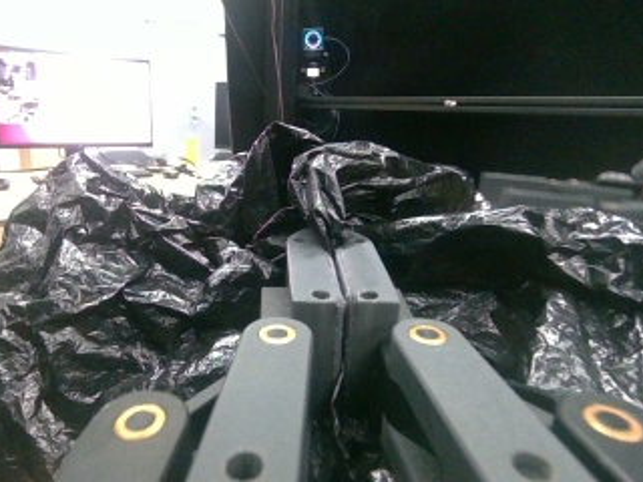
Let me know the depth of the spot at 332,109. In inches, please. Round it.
60 in
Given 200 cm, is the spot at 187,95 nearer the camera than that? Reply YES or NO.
NO
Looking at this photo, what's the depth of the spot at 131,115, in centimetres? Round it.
172 cm
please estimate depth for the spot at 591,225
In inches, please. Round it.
5 in
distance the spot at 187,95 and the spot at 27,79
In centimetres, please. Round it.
199 cm
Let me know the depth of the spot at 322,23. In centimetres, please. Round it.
147 cm
